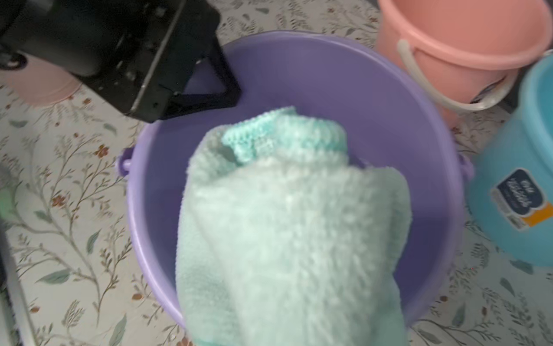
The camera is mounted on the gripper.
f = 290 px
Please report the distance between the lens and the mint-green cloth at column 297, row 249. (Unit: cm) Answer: 5.7 cm, roughly.
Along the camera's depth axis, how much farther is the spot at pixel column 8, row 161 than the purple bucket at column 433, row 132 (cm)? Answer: Close to 26.0 cm.
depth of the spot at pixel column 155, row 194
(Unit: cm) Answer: Approximately 20.6 cm.
